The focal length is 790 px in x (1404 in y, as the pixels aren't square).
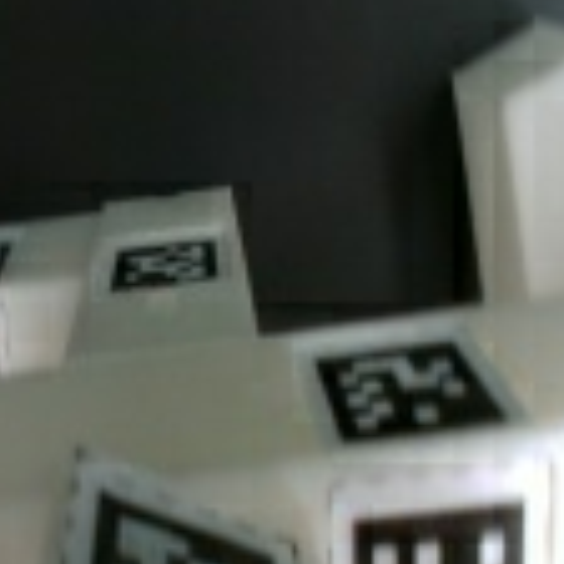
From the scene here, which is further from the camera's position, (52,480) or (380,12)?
(380,12)

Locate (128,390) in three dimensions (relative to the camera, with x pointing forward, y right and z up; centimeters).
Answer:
(10.5, -2.1, -0.8)

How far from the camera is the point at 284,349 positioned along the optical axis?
113 millimetres

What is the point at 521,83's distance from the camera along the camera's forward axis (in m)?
0.169

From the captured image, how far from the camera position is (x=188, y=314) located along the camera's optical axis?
134 mm

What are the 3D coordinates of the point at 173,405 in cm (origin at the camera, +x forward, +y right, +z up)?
(10.2, -1.4, -0.9)

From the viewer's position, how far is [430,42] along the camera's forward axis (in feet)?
0.622

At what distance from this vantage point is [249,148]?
0.188 meters

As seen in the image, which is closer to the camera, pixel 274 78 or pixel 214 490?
pixel 214 490

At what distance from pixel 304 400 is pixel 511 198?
80mm

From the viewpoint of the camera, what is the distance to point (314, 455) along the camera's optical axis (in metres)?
0.093

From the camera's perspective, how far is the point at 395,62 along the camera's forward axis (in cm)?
18.9

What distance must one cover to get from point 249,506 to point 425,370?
0.029 m

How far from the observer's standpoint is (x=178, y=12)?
18.1 cm

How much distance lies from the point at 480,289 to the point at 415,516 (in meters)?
0.104

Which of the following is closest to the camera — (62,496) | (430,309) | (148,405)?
(62,496)

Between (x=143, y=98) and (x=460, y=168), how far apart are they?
7.5 cm

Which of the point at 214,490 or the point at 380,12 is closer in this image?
the point at 214,490

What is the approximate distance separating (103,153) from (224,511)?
104 mm

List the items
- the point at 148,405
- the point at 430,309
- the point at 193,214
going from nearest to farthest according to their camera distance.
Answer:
the point at 148,405, the point at 193,214, the point at 430,309

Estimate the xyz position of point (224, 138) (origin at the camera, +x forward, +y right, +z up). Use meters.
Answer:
(0.186, -0.014, 0.019)

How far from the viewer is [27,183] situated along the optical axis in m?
0.182

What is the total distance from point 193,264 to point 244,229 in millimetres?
40
